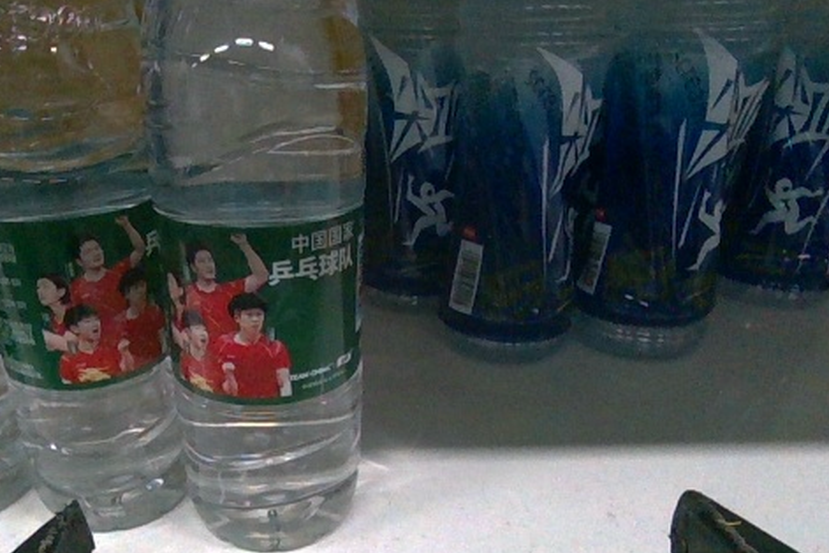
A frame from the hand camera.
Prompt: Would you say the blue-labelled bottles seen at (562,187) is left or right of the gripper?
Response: Right.

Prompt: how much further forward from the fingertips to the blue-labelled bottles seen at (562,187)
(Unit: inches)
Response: 9.7 in.

